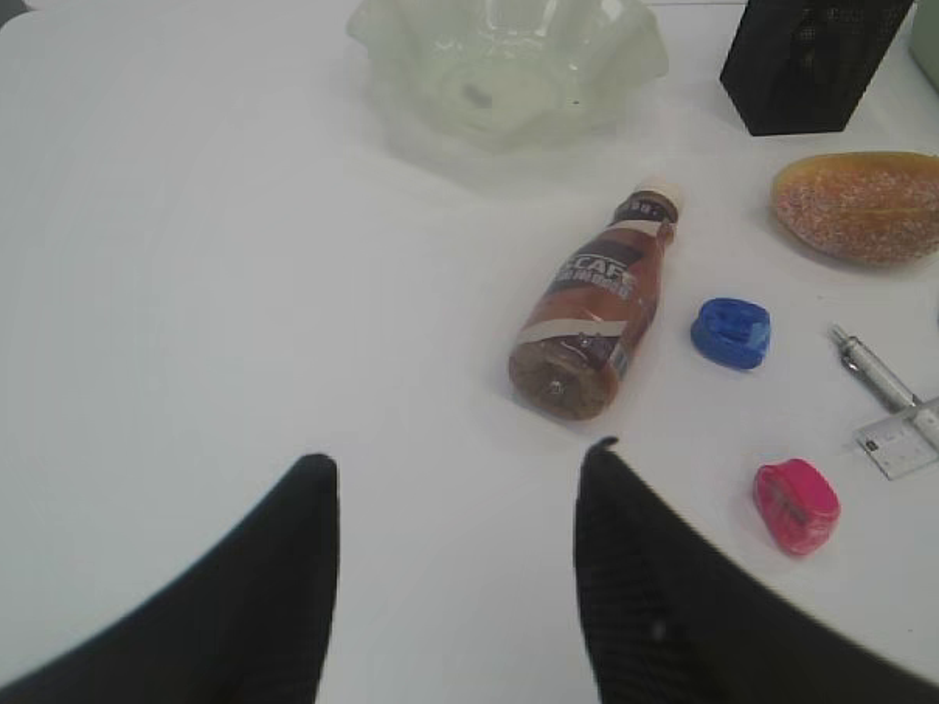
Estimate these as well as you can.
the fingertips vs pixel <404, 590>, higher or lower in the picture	Higher
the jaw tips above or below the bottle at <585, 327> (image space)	Below
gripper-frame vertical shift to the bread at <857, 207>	Down by 1.3 inches
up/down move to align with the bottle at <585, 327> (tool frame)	Down by 2.8 inches
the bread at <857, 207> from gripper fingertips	16.3 inches
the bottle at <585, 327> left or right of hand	Right
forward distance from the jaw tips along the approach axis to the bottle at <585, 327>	9.5 inches
